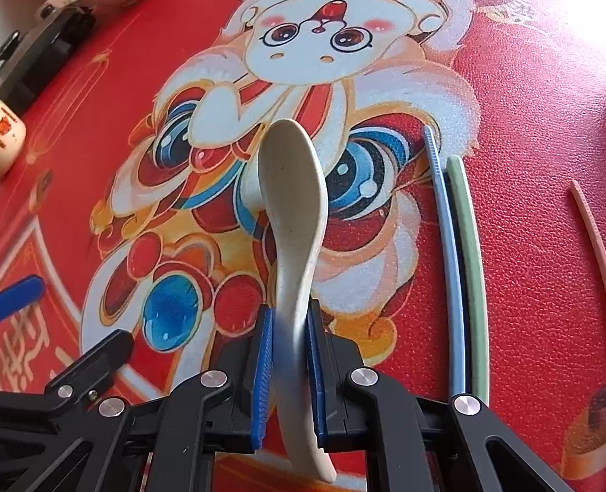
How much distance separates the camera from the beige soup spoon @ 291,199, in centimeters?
13.0 centimeters
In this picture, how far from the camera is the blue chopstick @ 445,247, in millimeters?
119 millimeters
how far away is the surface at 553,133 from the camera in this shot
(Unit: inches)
4.9 inches
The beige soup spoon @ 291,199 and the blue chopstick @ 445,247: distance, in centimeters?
6.4 centimeters
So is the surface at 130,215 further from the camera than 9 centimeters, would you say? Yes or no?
yes
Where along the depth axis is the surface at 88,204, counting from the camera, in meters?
0.192 meters
